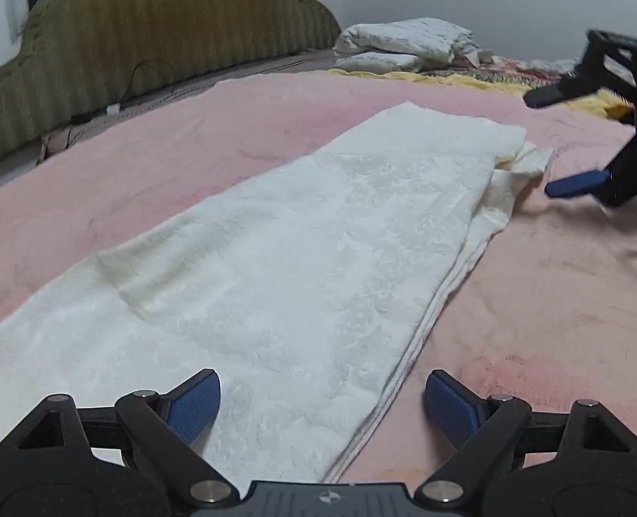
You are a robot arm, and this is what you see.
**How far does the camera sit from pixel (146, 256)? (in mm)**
about 218 mm

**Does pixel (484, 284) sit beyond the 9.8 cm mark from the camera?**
yes

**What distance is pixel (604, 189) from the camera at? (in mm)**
about 243 mm

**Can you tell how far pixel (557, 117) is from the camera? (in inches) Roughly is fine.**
about 19 in

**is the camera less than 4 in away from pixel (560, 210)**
no

